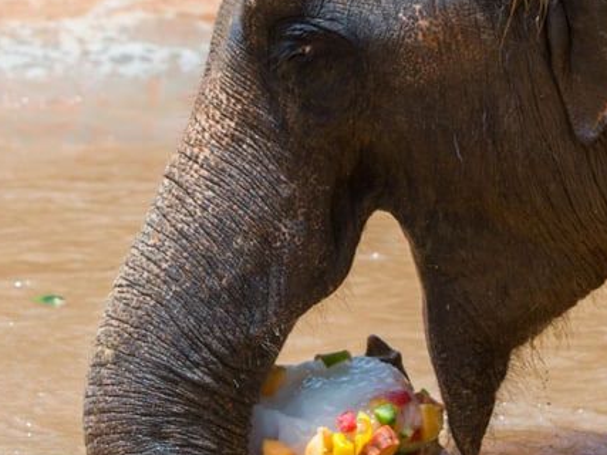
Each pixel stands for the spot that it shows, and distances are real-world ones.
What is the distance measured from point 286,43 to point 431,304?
627mm

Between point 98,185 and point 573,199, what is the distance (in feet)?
12.7

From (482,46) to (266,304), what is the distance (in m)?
0.64

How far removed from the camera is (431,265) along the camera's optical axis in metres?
4.07

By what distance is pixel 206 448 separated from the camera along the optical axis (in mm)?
3924

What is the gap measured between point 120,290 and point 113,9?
213 inches

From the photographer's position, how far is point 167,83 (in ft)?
28.4

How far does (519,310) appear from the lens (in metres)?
4.09

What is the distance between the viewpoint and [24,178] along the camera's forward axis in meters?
7.75

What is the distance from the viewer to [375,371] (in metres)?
4.32

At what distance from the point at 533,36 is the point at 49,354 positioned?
222 centimetres

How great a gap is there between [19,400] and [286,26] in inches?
68.4

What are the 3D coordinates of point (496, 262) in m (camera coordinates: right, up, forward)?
(0.38, -0.07, 4.05)

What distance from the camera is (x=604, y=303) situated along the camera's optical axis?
21.8 feet

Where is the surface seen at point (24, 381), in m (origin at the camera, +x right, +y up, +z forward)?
(-0.74, -0.41, 5.40)

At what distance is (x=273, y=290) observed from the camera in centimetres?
390

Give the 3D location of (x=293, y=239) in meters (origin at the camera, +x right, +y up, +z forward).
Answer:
(-0.02, -0.02, 3.91)

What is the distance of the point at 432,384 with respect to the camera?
5.42 metres
